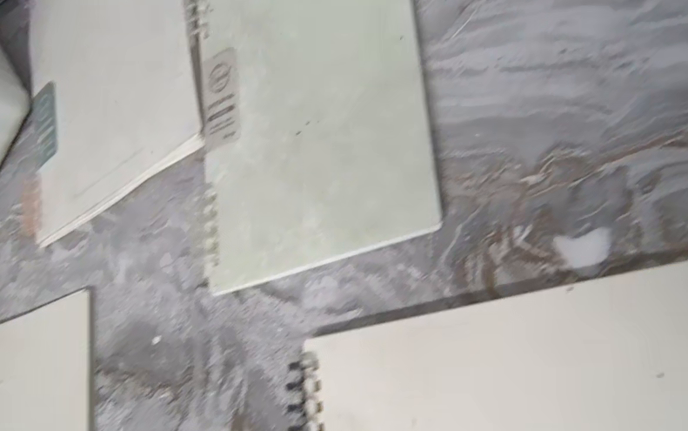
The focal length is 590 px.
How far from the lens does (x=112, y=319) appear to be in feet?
1.29

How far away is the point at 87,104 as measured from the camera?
462 mm

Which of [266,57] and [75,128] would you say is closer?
[266,57]

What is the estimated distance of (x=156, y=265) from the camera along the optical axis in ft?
1.25

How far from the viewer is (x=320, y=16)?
0.35 m

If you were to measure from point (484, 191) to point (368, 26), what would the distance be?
115 mm

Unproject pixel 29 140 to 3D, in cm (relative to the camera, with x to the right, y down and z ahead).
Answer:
(-26.6, -5.7, 51.2)

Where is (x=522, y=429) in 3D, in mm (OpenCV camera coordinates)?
(72, 81, 228)

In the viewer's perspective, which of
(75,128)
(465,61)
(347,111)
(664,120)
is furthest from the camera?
(75,128)

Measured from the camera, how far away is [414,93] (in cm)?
29.8

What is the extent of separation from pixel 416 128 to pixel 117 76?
0.26 m

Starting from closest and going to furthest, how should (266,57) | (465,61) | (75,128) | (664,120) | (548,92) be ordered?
(664,120)
(548,92)
(465,61)
(266,57)
(75,128)

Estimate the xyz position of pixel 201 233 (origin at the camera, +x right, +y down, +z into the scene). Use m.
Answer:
(-0.087, 0.012, 0.362)

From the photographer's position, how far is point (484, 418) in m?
0.24

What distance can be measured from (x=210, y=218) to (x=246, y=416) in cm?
11.4

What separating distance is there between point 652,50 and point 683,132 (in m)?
0.04

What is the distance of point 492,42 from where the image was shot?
281mm

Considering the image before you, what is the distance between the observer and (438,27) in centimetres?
30.1

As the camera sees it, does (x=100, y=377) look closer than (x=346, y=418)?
No

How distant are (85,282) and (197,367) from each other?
0.434ft

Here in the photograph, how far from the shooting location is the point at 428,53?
0.30 meters

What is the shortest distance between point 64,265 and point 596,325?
375mm
